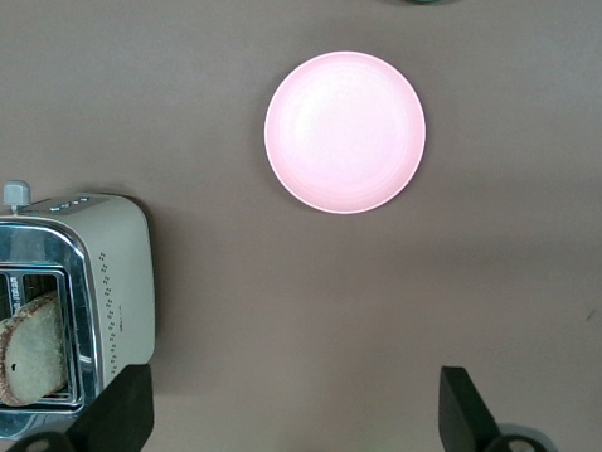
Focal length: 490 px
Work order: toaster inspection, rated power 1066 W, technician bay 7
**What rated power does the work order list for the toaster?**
1066 W

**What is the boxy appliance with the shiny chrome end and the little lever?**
A toaster

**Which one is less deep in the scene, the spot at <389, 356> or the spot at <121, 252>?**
spot at <121, 252>

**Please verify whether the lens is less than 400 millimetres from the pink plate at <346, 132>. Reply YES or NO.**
NO

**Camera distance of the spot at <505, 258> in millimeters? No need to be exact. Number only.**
644

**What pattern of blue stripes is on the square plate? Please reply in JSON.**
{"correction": "The plate is round and plain pink, with no blue stripes."}

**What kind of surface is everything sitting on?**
A plain grey-brown surface

